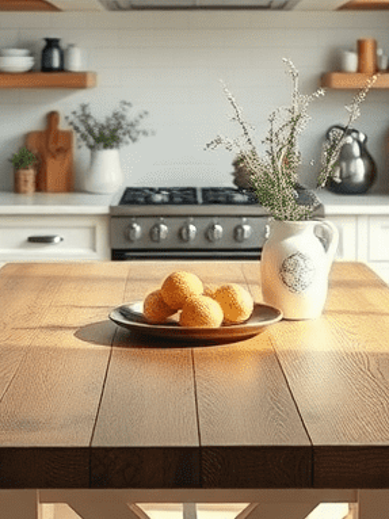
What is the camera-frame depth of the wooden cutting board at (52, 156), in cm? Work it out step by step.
Edges: (49, 112), (50, 192)
Real span across the line of sight: about 34.4 cm
Apparent span = sqrt((50 - 49)^2 + (192 - 112)^2) = 80 px
Focal length: about 1340 px
Depth = focal length * real span / apparent span = 1340 * 34.4 / 80 = 576.2 cm
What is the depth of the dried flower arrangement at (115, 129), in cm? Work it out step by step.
Edges: (65, 118), (147, 112)
Real span across the line of sight: about 35.5 cm
Apparent span = sqrt((147 - 65)^2 + (118 - 112)^2) = 82 px
Depth = focal length * real span / apparent span = 1340 * 35.5 / 82 = 580.1 cm
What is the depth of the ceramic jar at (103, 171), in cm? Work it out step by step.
Edges: (103, 148), (103, 194)
Real span across the line of sight: about 18.9 cm
Apparent span = 194 - 148 = 46 px
Depth = focal length * real span / apparent span = 1340 * 18.9 / 46 = 550.6 cm
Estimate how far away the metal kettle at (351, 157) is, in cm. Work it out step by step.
Edges: (350, 127), (350, 194)
Real span across the line of sight: about 27.5 cm
Apparent span = 194 - 127 = 67 px
Depth = focal length * real span / apparent span = 1340 * 27.5 / 67 = 550.0 cm
